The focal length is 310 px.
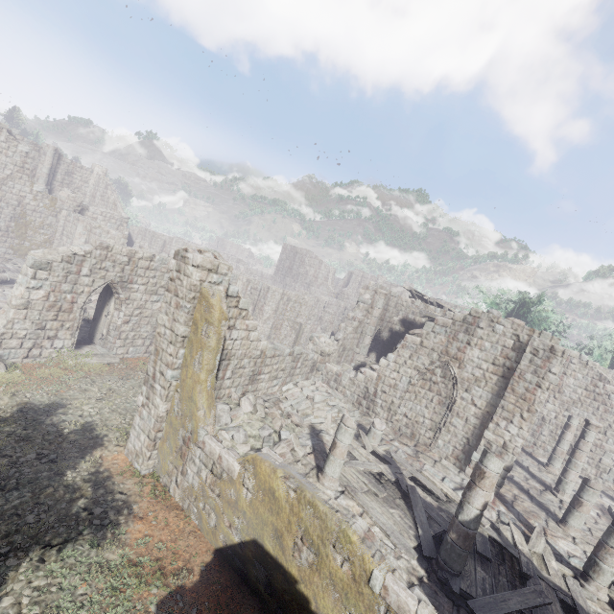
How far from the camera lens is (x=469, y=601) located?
6930mm

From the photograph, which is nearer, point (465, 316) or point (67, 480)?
point (67, 480)

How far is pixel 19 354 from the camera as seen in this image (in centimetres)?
1405

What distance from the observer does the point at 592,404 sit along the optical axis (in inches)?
742

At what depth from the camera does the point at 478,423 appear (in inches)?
531

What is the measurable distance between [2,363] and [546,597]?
2014 cm

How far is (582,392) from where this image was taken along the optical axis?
1917 centimetres

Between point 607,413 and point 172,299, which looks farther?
point 607,413

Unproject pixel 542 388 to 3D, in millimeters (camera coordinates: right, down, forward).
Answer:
(9356, 3220, 12195)

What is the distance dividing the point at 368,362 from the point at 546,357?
1340cm

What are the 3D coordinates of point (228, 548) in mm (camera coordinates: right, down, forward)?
(-2021, 6235, 7934)

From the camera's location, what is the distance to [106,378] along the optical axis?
15.2 metres

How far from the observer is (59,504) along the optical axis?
8.08 metres

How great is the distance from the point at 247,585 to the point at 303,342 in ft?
82.9

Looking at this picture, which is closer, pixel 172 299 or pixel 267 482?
pixel 267 482

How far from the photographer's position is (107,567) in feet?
22.7

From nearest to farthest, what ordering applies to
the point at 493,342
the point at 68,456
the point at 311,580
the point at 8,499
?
the point at 311,580, the point at 8,499, the point at 68,456, the point at 493,342

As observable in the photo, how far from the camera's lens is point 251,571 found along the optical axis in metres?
7.39

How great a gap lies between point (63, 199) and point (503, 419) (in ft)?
126

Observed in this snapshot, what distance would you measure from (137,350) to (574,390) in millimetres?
27327

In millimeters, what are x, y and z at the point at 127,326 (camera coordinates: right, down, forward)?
(-10345, 1131, 17656)

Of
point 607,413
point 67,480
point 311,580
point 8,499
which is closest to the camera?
point 311,580

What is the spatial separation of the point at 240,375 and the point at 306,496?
6.62 m
